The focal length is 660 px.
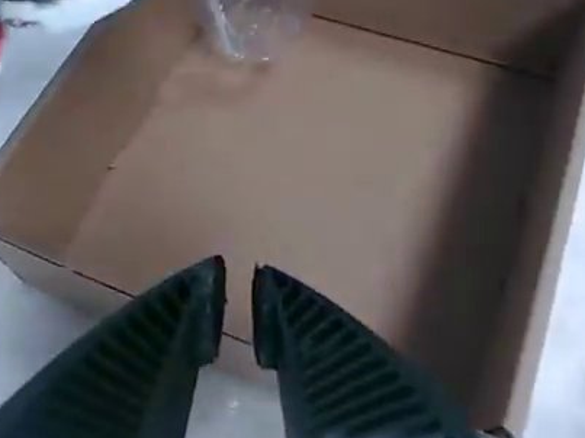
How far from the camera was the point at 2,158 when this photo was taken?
0.194 m

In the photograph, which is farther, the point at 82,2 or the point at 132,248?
the point at 132,248

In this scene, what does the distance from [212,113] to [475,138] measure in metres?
0.104

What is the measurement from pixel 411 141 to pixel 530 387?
118mm

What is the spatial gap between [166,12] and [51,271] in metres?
0.117

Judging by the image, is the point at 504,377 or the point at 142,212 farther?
the point at 142,212

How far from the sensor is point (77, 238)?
0.789 ft

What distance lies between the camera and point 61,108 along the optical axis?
0.212 metres

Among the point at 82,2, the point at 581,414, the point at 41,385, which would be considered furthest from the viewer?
the point at 581,414

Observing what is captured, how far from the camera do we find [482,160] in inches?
9.98

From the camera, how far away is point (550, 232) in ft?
0.599

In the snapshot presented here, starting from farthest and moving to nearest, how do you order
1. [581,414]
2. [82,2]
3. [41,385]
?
[581,414], [82,2], [41,385]

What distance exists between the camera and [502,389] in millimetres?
173

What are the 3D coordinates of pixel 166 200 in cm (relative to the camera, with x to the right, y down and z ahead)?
(-4.8, -0.7, 24.6)

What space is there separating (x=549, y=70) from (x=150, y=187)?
16.3cm

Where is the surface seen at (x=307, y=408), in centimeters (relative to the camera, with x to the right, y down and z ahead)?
(0.2, 2.6, 9.4)

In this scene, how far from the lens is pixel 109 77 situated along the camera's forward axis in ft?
0.761

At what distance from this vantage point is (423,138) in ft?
0.848

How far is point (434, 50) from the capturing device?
0.277 metres

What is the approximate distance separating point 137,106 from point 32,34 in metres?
0.076

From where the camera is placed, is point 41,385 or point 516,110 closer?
point 41,385

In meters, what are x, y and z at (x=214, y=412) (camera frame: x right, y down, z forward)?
(-0.025, 0.061, 0.213)

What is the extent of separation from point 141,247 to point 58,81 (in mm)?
66
